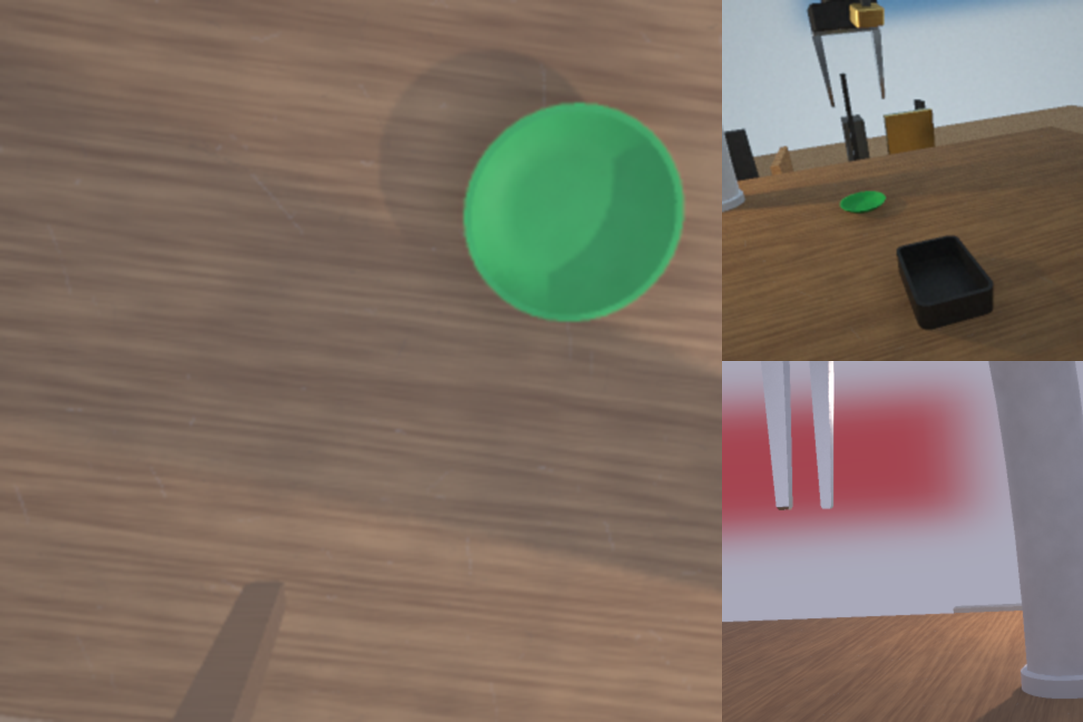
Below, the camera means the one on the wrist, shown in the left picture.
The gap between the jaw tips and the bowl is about 20 centimetres.
